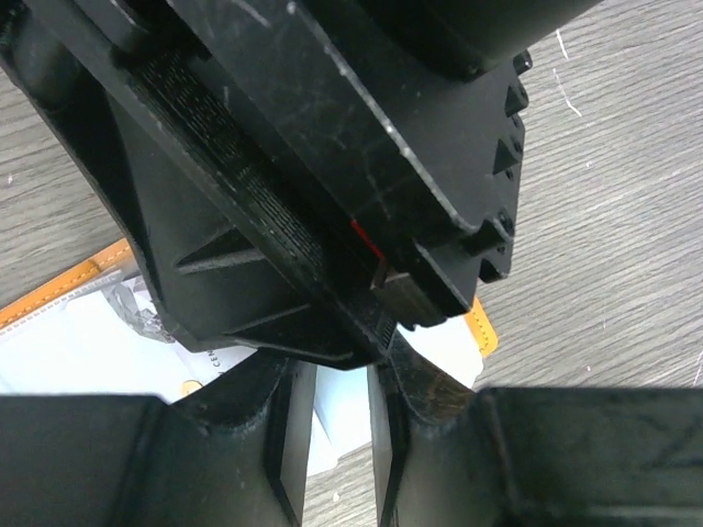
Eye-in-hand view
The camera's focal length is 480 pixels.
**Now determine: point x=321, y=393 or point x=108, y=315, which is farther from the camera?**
point x=321, y=393

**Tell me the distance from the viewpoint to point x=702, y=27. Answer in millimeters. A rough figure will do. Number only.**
183

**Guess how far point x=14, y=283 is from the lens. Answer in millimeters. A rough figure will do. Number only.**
140

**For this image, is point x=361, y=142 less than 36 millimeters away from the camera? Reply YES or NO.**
NO

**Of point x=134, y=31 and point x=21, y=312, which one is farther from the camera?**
point x=21, y=312

